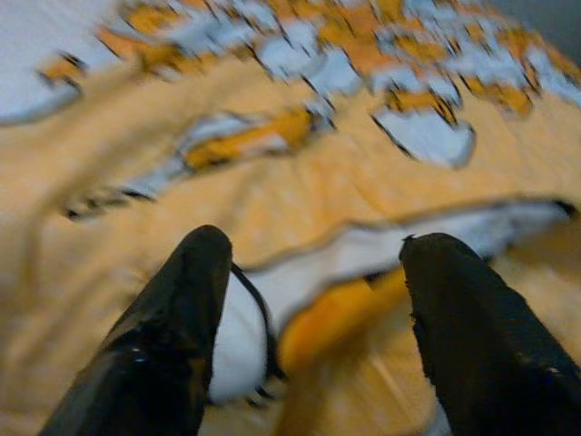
Find the depth of the cloth at (309, 190). Measure in inches. Roughly is fine.
12
Determine whether the spot at (340, 105) or the spot at (21, 101) is closer to the camera.
spot at (21, 101)
What's the 3D distance the spot at (576, 311) to the spot at (21, 101) in inches? Roughly is fine.
21
Estimate depth: the spot at (576, 311). Measure in inches. Roughly is fine.
12
Quick one: depth of the spot at (570, 308) in inches? Roughly is fine.
12
how far is the spot at (570, 308) from the cloth at (309, 190) in real life
Measure in inches. Roughly is fine.
9
How do the spot at (152, 34) and the spot at (435, 154) compare, which is closer to the camera?
spot at (435, 154)
